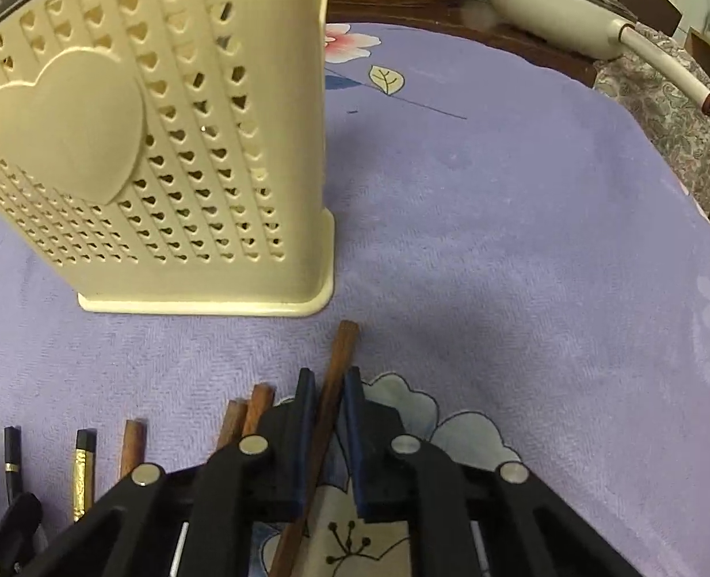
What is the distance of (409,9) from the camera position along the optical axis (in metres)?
0.445

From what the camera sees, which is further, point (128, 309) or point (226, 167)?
point (128, 309)

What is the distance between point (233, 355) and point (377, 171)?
0.125 m

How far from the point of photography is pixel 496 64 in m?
0.288

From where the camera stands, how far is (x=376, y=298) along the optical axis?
147 millimetres

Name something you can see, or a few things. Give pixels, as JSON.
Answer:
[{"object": "white pan", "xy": [590, 19]}]

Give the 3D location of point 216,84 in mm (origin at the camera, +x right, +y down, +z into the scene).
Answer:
(-27, -42, 59)

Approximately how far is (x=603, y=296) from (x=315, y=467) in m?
0.150

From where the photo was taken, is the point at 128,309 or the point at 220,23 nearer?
the point at 220,23

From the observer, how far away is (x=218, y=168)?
0.080 metres

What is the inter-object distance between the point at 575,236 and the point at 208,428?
0.644ft

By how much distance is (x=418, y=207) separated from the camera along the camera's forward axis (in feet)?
0.572

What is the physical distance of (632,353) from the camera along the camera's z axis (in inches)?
4.92

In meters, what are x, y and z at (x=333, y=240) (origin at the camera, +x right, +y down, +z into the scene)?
(-0.010, -0.022, 0.159)

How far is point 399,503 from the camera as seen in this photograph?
6.5 centimetres

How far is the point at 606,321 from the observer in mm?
135

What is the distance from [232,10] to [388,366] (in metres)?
0.121

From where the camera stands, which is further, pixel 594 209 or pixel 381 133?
pixel 381 133
